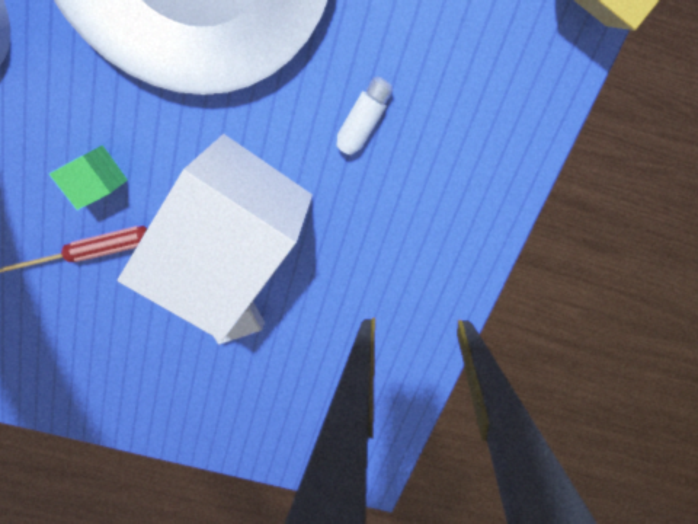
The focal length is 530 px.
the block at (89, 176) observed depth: 0.382 m
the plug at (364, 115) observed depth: 0.362 m
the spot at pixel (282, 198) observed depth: 0.369 m
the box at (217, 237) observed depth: 0.332 m
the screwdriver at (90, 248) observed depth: 0.423 m
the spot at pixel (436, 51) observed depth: 0.359 m
